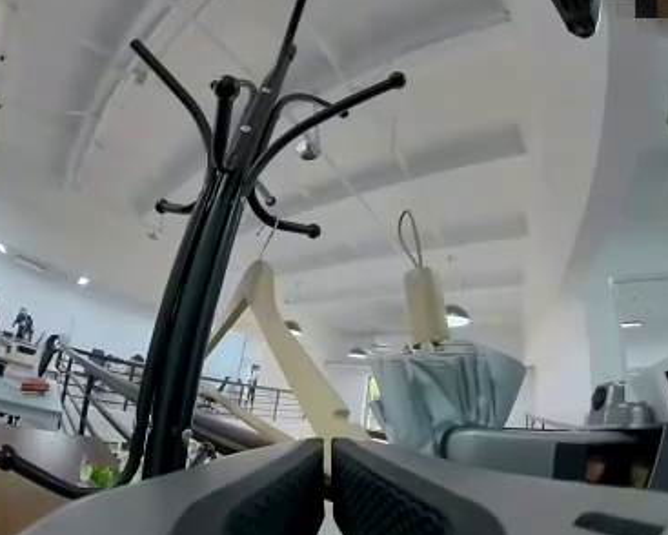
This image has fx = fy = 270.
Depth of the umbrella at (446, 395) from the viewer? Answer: around 0.5 feet
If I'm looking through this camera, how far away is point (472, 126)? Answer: around 8.5 feet
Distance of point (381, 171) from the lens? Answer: around 10.8 feet
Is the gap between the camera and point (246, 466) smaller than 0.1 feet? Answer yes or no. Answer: no
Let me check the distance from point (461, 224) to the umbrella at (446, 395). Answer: around 13.2 feet
